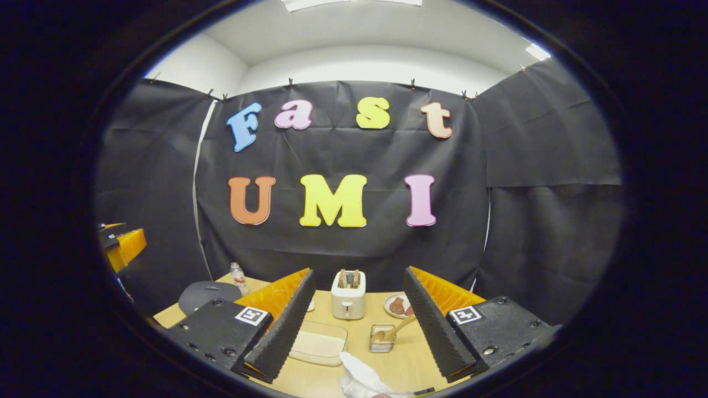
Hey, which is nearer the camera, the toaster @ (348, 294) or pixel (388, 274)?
The toaster @ (348, 294)

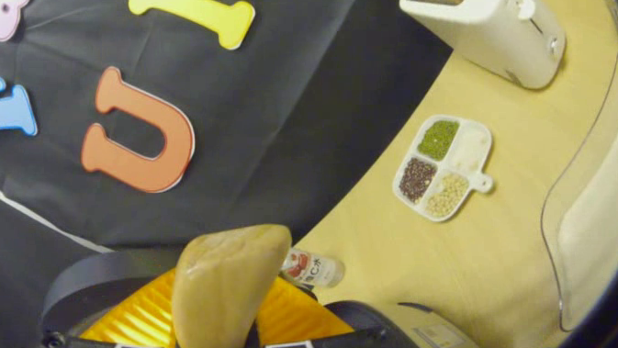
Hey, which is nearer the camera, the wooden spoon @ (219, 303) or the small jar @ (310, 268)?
The wooden spoon

